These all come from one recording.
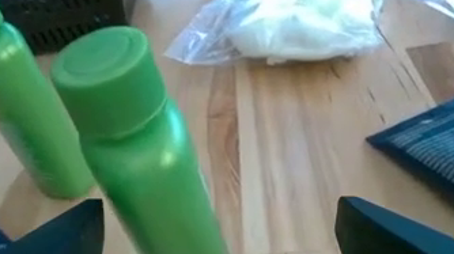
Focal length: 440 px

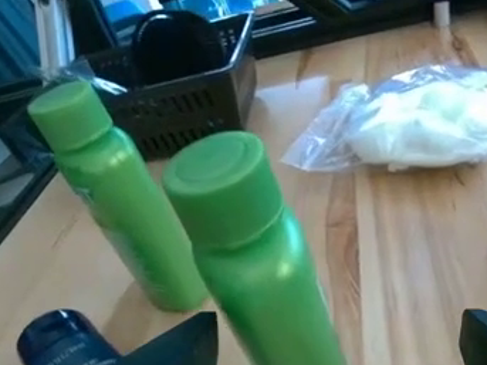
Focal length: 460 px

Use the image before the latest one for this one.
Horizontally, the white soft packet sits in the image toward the right.
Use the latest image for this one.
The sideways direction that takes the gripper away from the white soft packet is left.
